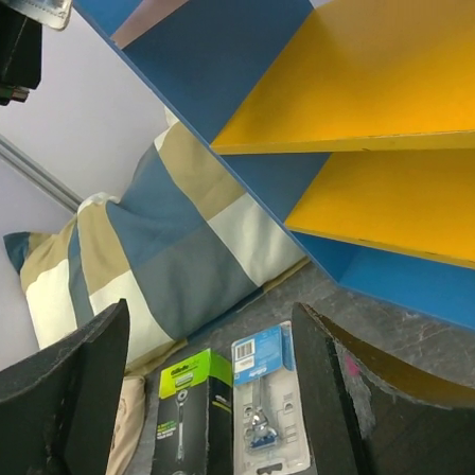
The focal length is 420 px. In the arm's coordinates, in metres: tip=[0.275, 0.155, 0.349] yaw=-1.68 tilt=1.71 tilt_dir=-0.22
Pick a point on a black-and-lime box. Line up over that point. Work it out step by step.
Black-and-lime box: at (192, 467)
Where the gripper would land: (312, 394)
Gap right in the picture ≈ -0.269 m
Gap up in the picture ≈ 0.114 m (measured in the arm's xy plane; from this camera angle, the point appears below the landing spot)
Picture right, in the arm's axes = (cos(yaw), sin(yaw)) = (cos(-1.68), sin(-1.68)) = (-0.109, -0.994)
Picture up, in the arm's axes = (-sin(yaw), cos(yaw)) = (0.994, -0.109)
Move = gap right * picture right + gap up * picture up = -0.269 * (-0.109, -0.994) + 0.114 * (0.994, -0.109) = (0.143, 0.255) m
Goal = tip + move = (0.275, 0.155) + (0.143, 0.255) = (0.418, 0.410) m
Distance to move = sqrt(0.143^2 + 0.255^2) = 0.292 m
Lined up before moving (within 0.02 m)? 0.292 >= 0.02, so no
